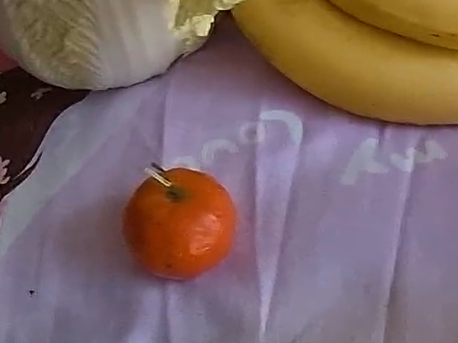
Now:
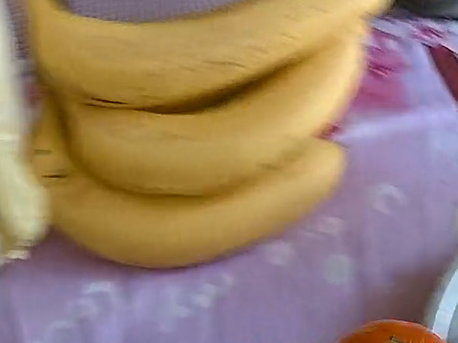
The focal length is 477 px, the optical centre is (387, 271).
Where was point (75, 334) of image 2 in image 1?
[236, 159]
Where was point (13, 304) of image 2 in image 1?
[166, 110]
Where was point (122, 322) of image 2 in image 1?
[298, 160]
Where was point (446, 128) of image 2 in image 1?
out of view
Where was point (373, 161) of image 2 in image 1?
out of view
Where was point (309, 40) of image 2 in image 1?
out of view
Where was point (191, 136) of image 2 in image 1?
out of view
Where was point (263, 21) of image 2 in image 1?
out of view
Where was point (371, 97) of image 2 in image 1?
out of view
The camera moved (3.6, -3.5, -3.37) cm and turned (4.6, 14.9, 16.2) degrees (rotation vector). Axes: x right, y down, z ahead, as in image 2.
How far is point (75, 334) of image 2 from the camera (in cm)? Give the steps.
Match in image 1: (236, 159)
Lens distortion: too large to triangulate
Estimated depth ~ 18.4 cm
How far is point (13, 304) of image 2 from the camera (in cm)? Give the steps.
Match in image 1: (166, 110)
Lens distortion: too large to triangulate
Estimated depth ~ 17.9 cm
